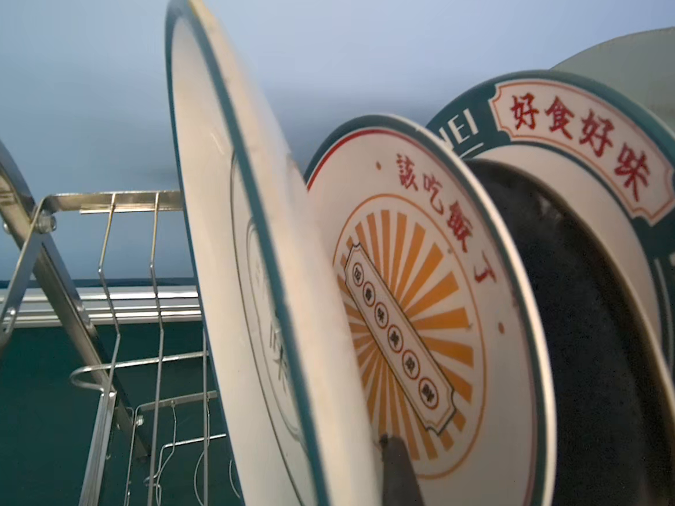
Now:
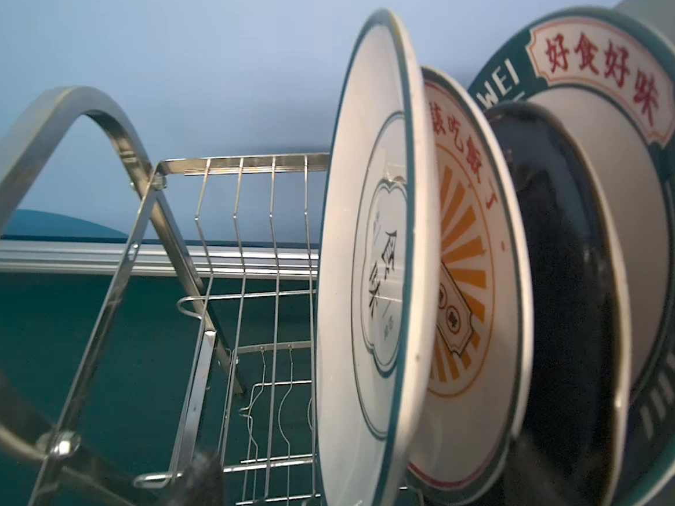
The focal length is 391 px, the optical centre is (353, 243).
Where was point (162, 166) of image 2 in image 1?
[50, 201]
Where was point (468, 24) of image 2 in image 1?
[399, 62]
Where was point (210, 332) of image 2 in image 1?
[110, 394]
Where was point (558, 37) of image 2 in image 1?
[528, 96]
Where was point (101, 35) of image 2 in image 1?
out of view
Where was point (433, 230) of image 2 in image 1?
moved
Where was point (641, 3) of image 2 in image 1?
[584, 68]
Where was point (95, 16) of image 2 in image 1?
out of view
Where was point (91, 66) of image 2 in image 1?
out of view
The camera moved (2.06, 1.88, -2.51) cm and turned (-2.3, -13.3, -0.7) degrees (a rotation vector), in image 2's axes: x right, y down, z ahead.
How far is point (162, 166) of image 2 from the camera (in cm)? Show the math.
In image 1: (50, 201)
Lens distortion: small
With the camera's turn undone = (50, 201) rotated by (2.3, 13.3, 0.7) degrees = (175, 189)
Shift in y = 189 - 166 = 23 px
Pixels from centre = 189 - 243 = -54 px
Depth = (focal length * move down - pixels from centre * move ahead) / shift = (391 * 1.88 - (-54) * (-2.51)) / 23 = (735.08 - 135.54) / 23 = 599.54 / 23 = 26.1 cm
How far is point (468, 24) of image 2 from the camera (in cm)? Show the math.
In image 1: (399, 62)
Lens distortion: small, but non-square pixels can throw off triangulation
Estimated depth: about 37.1 cm
